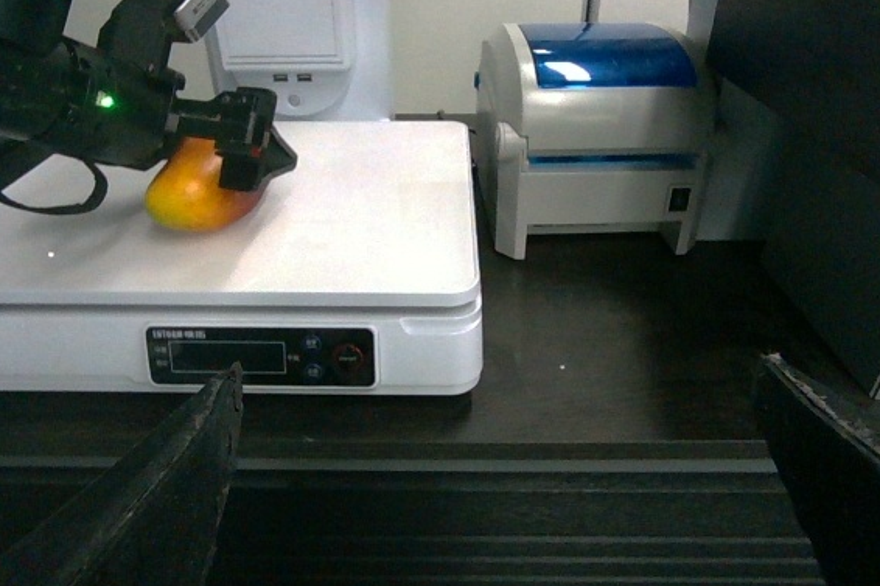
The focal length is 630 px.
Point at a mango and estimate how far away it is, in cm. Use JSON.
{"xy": [184, 198], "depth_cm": 37.3}
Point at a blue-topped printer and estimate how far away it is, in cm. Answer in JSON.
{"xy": [596, 112], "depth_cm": 47.5}
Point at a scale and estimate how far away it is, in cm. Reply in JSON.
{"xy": [240, 296], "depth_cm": 34.9}
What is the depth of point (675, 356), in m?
0.433
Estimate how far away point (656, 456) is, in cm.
37.6
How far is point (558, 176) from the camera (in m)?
0.496
